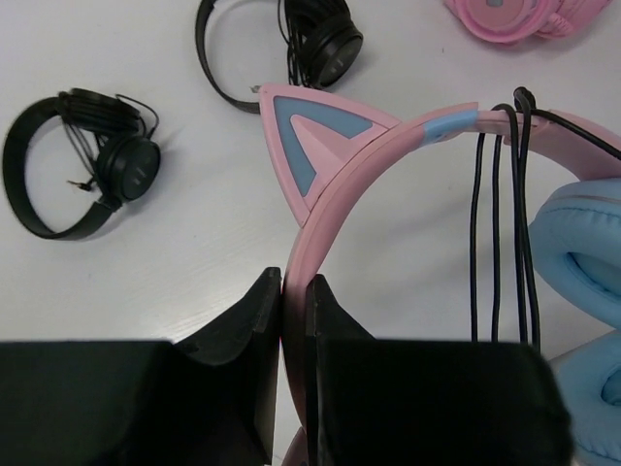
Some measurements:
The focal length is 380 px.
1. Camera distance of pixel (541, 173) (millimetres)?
396mm
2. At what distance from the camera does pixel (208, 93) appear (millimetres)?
427mm
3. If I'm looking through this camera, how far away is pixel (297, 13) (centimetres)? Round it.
38cm
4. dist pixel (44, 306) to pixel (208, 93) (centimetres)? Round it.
29cm
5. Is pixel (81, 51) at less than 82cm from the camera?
yep
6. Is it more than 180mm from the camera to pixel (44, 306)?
yep
